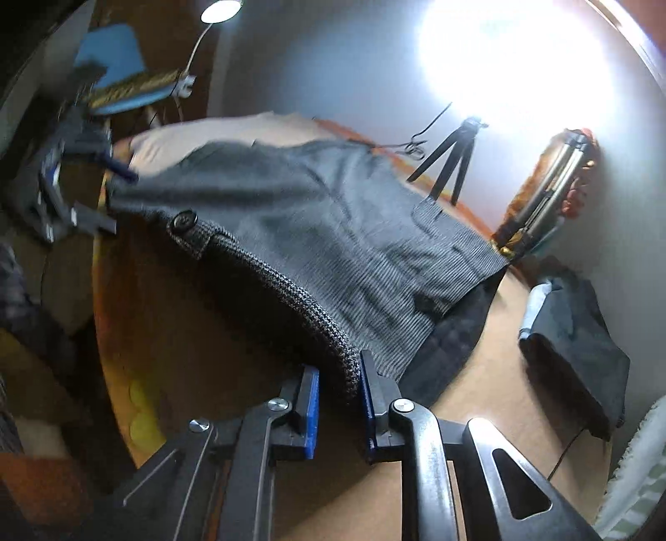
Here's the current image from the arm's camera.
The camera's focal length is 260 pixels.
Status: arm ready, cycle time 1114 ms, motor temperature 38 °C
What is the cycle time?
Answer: 1114 ms
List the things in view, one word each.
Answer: Garment, table, gripper, tripod, lamp, button, cable, cloth, chair, wall
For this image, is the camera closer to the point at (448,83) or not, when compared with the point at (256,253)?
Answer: no
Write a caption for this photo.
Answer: A black gripper reaches toward a grey garment spread on a round-edged table.
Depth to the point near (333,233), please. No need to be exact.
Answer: approx. 264 mm
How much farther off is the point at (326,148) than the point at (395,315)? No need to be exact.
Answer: approx. 191 mm
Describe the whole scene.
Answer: A grey patterned garment with a dark button lies spread over a rounded table, with a black gripper's jaws at its near edge. A small black tripod stands behind it under a very bright light, and a dark bundle of cloth sits to the right. Another mechanical arm or gripper is visible on the left, near a blue seat.
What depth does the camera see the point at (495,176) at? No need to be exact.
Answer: approx. 440 mm
